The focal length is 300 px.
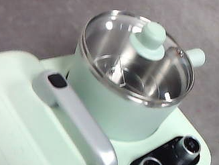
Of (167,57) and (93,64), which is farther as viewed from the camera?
(167,57)

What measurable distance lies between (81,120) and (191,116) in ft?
1.019

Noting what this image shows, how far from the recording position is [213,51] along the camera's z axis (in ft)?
2.504

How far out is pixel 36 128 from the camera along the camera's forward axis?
34.3 centimetres

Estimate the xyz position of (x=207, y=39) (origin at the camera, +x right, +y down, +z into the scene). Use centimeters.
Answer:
(25.7, -11.4, 79.1)

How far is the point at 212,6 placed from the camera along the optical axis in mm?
937

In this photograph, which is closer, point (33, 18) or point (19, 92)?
point (19, 92)

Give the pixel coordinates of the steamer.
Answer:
(134, 79)

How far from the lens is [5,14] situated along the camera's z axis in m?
0.577

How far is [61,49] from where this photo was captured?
0.569m

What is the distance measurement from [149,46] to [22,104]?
0.160 meters

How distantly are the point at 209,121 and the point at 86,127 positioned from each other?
0.341 metres

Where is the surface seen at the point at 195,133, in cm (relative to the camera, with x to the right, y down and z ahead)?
(13.6, 8.0, 46.9)

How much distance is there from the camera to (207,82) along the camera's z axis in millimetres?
666

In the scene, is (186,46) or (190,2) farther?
(190,2)

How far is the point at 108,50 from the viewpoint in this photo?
1.431 ft

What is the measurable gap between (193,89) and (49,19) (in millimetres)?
317

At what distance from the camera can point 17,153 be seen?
0.317m
